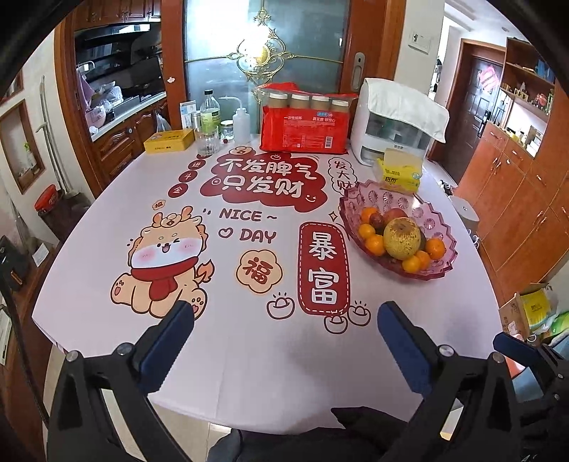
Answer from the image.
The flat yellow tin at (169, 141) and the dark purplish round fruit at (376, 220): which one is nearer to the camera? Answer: The dark purplish round fruit
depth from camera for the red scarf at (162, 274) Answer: 36.0 centimeters
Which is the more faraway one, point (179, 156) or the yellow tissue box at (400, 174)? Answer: Point (179, 156)
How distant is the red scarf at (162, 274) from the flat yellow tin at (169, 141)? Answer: 54.4 centimeters
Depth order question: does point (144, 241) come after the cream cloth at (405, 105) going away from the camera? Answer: No
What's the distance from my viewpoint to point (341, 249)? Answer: 42.7 centimeters
